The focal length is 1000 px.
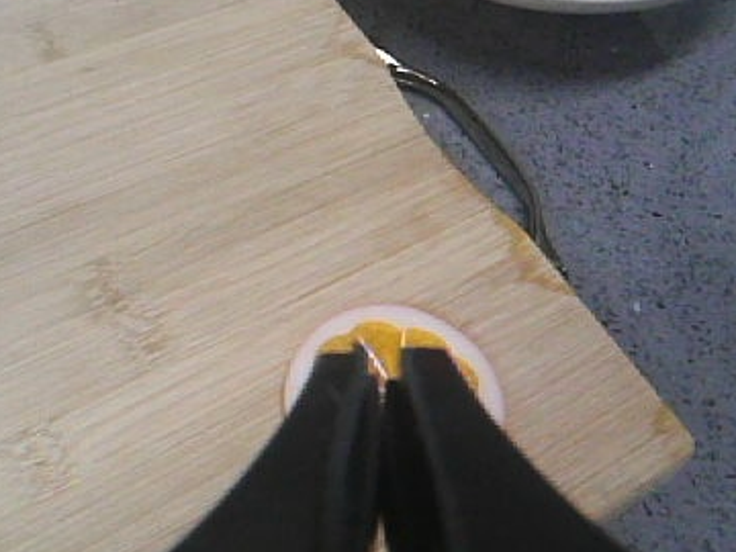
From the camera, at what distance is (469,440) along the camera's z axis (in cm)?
9.9

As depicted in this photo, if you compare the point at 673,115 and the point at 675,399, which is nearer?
the point at 675,399

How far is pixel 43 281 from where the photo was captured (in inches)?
10.91

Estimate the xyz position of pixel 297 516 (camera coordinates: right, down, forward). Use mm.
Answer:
(-6, 19, 84)

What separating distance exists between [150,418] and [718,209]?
7.93 inches

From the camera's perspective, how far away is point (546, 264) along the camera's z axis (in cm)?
30.0

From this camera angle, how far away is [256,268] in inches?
11.31

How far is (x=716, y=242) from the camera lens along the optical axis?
0.333 meters

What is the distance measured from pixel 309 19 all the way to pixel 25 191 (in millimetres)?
114

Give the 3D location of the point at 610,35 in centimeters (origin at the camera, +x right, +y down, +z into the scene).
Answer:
(9.4, -9.3, 38.2)

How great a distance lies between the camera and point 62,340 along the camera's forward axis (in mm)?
268

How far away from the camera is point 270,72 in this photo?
0.328 meters

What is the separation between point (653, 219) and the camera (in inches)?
13.20

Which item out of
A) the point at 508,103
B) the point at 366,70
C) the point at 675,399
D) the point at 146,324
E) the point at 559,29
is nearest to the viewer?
the point at 146,324

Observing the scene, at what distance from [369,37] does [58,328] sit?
0.528 ft

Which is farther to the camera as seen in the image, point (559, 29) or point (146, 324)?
point (559, 29)

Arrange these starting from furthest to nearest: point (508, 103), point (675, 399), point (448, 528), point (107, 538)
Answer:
1. point (508, 103)
2. point (675, 399)
3. point (107, 538)
4. point (448, 528)

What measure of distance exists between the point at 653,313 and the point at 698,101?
9.9 cm

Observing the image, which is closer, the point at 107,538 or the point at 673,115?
the point at 107,538

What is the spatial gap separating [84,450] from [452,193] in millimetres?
130

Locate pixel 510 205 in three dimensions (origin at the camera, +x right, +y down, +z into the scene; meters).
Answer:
(0.047, -0.023, 0.328)

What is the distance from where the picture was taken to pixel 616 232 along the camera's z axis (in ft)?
1.086

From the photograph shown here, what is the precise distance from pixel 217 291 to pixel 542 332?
9.3 centimetres
